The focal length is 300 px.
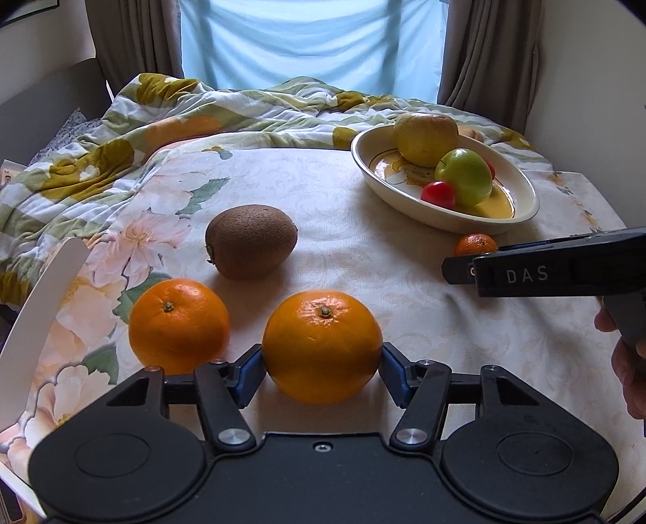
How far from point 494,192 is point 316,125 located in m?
0.583

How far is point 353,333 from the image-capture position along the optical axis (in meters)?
0.121

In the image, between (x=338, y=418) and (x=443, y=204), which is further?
(x=443, y=204)

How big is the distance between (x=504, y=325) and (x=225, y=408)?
186 millimetres

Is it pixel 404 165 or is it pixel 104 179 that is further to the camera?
pixel 104 179

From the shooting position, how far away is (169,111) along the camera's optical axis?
2.511ft

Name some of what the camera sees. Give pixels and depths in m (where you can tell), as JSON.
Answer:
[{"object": "rumpled quilt", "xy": [121, 133], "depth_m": 0.748}, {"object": "cream floral cloth", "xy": [363, 250], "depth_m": 0.221}, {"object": "brown kiwi", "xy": [251, 241], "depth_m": 0.183}, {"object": "white board", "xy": [40, 323]}, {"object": "pale blue curtain", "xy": [307, 44], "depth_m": 1.105}]

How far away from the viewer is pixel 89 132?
2.328 feet

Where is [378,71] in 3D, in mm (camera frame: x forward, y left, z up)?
(1195, -273, 1035)

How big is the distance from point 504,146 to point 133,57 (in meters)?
1.620

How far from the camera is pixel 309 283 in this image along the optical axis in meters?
0.202

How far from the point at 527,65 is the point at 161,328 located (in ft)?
5.137

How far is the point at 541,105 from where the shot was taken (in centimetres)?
88.4

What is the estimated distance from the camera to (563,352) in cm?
16.3

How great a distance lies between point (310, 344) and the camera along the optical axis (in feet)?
0.386

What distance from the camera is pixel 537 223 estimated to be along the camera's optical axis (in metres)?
0.261

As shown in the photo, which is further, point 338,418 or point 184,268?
point 184,268

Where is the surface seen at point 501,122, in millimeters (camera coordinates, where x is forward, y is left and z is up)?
(1145, -882, 791)
